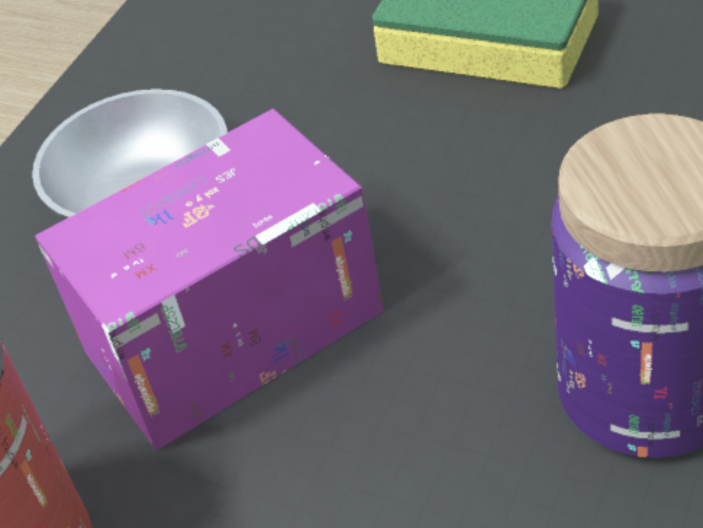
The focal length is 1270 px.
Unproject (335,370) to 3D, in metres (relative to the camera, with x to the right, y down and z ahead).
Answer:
(-0.006, 0.042, 0.507)

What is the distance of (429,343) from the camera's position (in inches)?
20.11

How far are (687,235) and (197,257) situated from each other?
0.575 feet

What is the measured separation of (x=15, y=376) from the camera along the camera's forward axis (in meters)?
0.401

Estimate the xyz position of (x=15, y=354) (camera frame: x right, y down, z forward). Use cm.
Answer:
(-14.3, 3.8, 53.7)

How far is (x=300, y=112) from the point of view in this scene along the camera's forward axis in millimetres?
624

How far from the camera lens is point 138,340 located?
452mm

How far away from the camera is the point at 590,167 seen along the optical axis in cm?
40.5

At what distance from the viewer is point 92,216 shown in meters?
0.483

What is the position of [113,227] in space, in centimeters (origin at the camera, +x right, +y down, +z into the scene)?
(-9.0, -1.4, 47.7)

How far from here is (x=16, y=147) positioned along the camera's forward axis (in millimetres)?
635

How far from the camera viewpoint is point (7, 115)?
6.081 ft

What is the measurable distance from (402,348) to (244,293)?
0.250ft

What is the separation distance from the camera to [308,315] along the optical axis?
0.498 m
